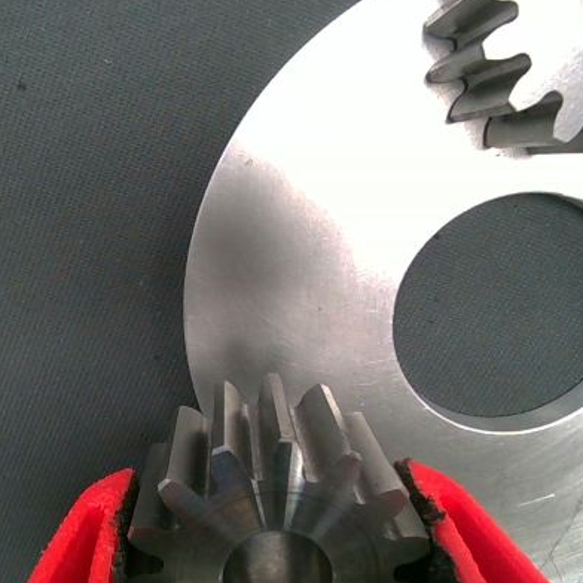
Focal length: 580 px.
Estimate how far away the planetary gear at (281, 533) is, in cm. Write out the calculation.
Real size ≈ 4.0 cm
Edges: (130, 533), (426, 533)
Size in the image = 426 - 130 = 296 px
Depth = focal length * real size / size in the image = 580 * 4.0 / 296 = 7.8 cm
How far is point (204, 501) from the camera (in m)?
0.08
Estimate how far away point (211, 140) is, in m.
0.11
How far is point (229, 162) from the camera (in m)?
0.10
